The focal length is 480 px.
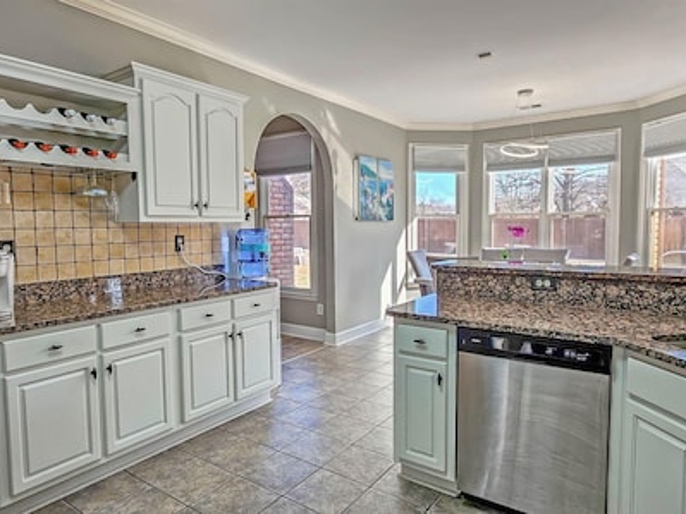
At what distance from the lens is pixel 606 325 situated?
2.03m

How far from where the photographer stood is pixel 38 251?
2620 millimetres

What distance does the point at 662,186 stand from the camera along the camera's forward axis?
5.10 meters

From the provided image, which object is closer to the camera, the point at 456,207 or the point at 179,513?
the point at 179,513

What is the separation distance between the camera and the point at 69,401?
88.8 inches

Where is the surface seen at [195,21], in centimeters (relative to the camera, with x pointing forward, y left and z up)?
(307, 96, 152)

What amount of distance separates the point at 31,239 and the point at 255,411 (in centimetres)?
177

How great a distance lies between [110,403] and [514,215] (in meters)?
5.27

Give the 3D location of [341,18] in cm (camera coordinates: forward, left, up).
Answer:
(303, 1, 152)

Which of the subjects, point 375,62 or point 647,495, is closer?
point 647,495

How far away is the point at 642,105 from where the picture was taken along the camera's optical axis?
525 centimetres

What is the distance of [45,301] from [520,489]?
2585 mm

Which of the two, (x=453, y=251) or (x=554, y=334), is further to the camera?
(x=453, y=251)

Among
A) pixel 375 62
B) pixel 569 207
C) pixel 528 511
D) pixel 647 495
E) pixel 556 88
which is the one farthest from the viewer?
pixel 569 207

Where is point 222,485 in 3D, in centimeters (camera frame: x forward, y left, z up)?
(242, 61, -116)

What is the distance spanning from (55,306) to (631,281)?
290 cm

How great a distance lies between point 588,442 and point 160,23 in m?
3.35

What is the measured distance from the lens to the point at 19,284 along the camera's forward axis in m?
2.54

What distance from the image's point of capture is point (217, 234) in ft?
12.1

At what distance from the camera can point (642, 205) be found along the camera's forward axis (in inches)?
207

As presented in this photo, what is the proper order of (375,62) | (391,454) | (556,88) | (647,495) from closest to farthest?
(647,495) < (391,454) < (375,62) < (556,88)

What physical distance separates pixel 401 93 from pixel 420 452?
362 cm

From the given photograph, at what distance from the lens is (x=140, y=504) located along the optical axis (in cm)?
226
